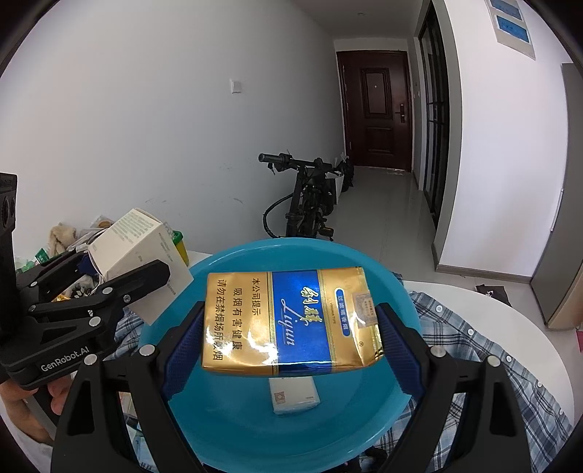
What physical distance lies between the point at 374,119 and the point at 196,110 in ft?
11.112

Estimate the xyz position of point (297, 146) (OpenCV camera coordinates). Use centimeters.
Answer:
(6.6, -89.7, 191.8)

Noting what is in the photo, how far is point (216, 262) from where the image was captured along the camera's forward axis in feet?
1.177

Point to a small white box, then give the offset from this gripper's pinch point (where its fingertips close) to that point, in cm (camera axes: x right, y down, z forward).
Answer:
(293,394), offset (0.3, 14.3, 9.4)

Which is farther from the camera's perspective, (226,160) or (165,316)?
(226,160)

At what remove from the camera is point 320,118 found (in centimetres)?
237.1

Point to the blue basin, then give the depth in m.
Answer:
[400, 291], 0.251 m

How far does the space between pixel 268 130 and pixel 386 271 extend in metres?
1.453

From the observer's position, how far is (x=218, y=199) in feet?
3.658

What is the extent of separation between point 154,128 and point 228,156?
491mm

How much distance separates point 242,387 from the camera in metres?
0.258

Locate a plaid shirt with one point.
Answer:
[473, 349]

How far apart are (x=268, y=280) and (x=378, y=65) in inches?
163.85

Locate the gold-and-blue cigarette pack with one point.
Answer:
[287,320]

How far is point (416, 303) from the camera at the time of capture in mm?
332

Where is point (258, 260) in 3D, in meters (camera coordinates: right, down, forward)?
(-0.054, 0.028, 0.380)

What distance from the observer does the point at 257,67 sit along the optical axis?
1.145 meters

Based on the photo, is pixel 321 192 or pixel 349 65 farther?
pixel 349 65

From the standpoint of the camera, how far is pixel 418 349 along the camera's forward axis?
0.231 ft

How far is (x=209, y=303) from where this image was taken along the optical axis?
0.103 metres

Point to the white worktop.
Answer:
(510, 309)

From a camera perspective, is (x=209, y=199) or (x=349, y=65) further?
(x=349, y=65)
